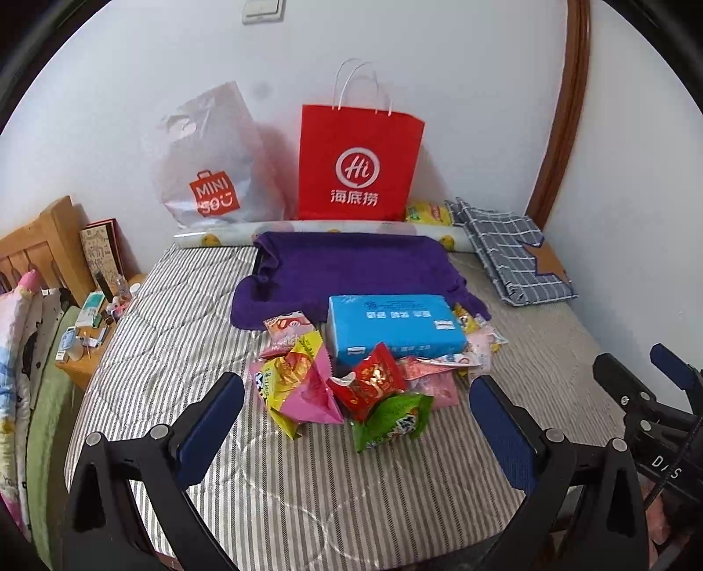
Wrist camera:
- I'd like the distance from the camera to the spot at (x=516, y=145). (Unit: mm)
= 562
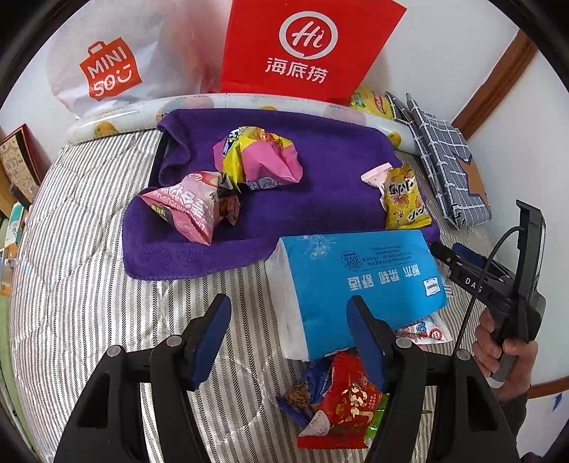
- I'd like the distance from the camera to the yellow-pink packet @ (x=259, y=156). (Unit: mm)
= 182
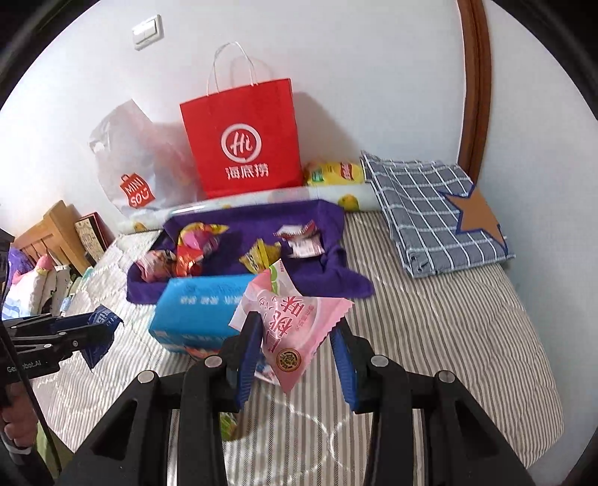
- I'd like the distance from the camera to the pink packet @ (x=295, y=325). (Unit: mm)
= 108
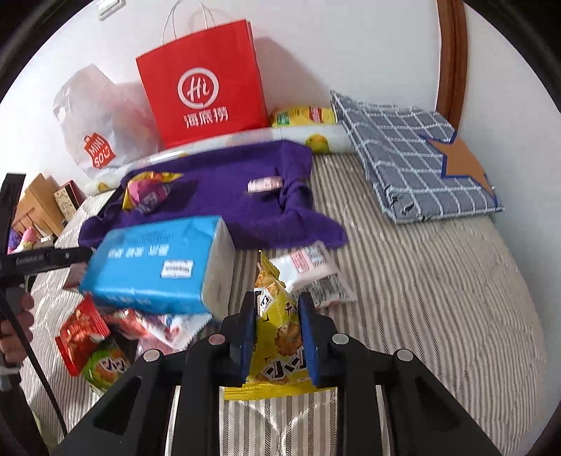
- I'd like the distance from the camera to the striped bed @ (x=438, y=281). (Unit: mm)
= 177
